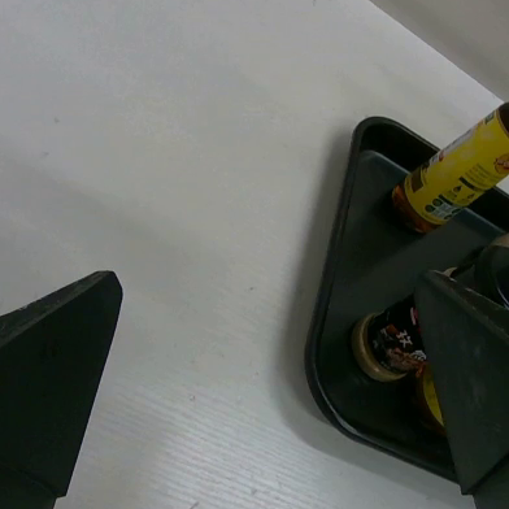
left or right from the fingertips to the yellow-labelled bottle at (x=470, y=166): Right.
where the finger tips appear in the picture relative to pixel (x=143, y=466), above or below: Above.
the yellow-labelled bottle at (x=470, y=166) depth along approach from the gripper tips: 151 millimeters.
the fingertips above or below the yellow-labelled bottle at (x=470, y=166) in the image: Below.
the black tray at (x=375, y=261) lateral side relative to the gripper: Right.
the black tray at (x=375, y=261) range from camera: 343 millimeters.
